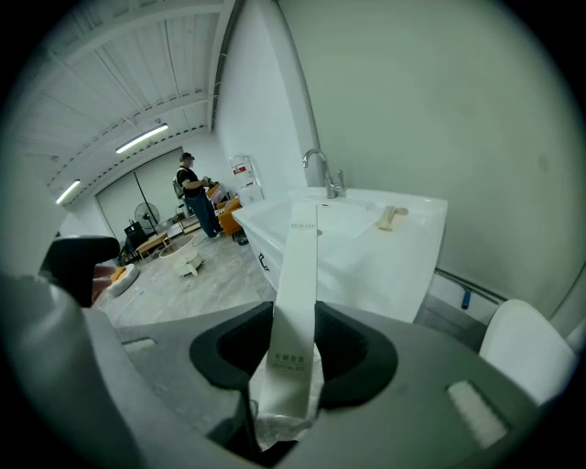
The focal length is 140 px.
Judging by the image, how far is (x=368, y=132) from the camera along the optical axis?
548mm

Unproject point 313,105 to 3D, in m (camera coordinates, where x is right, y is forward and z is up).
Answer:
(0.133, 0.709, 0.844)

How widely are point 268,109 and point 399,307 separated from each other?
1319 mm

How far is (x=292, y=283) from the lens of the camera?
4.43 inches

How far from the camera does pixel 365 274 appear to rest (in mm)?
245

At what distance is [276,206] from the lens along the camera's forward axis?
861mm

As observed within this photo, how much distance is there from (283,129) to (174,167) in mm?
4506

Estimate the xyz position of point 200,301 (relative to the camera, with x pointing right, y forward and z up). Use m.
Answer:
(-0.990, 1.243, -0.722)

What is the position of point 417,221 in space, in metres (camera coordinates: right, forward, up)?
(0.392, 0.352, 0.043)

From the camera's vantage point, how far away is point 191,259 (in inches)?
65.50

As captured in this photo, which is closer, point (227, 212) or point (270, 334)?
point (270, 334)

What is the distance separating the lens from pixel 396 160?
507 millimetres

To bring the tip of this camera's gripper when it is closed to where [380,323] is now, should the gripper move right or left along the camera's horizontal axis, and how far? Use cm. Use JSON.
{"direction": "right", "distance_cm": 5.6}

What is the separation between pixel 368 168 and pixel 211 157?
4528 mm

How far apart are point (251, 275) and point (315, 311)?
60.14 inches

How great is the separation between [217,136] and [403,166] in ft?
14.367

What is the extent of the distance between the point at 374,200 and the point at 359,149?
1.061 feet

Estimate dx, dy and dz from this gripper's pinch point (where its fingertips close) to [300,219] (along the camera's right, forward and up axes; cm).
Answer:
(1.5, 4.0, 6.9)

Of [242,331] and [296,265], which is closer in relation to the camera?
[242,331]

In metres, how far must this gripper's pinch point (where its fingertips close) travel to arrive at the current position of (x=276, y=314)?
0.014

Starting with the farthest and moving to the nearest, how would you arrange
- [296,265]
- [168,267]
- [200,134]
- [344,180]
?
[200,134] → [168,267] → [344,180] → [296,265]

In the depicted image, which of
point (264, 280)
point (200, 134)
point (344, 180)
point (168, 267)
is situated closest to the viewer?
point (344, 180)

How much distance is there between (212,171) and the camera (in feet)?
12.128

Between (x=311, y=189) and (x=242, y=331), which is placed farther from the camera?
(x=311, y=189)

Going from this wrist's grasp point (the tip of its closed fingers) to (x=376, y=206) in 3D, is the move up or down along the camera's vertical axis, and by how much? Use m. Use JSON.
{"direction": "up", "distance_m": 0.170}

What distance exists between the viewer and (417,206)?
1.309 feet

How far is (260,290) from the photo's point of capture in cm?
126.4
